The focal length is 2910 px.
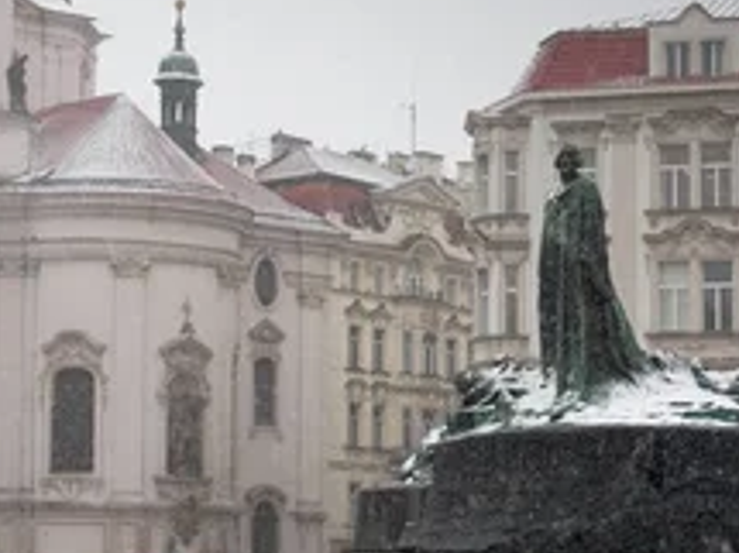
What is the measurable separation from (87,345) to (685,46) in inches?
950

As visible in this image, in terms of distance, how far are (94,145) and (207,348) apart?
641 centimetres

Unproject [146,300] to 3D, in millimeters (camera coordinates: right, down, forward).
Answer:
(-5974, 638, 78089)

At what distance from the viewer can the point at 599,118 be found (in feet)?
193

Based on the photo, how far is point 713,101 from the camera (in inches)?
2283

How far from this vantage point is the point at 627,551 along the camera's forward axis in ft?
96.2

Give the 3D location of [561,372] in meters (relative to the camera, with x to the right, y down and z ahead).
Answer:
(2.08, 1.04, 31.57)

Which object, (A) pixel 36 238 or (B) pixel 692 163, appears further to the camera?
(A) pixel 36 238

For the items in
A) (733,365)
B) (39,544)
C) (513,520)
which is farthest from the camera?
(39,544)

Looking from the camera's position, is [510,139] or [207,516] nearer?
[510,139]

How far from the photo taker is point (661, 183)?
192 feet

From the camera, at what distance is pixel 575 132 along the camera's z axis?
59084 millimetres

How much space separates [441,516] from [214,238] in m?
48.9

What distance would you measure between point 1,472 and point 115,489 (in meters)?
3.04

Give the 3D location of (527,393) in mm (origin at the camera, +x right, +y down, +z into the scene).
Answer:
(1772, 1308, 32686)

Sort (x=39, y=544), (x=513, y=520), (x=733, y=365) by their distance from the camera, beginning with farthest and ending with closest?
(x=39, y=544) → (x=733, y=365) → (x=513, y=520)

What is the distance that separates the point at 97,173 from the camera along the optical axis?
258ft

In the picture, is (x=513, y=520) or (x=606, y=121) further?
(x=606, y=121)

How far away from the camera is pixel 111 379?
77.5 meters

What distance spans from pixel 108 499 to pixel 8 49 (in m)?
12.6

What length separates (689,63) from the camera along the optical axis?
2319 inches

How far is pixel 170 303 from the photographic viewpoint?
257ft

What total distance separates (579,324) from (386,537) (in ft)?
13.9
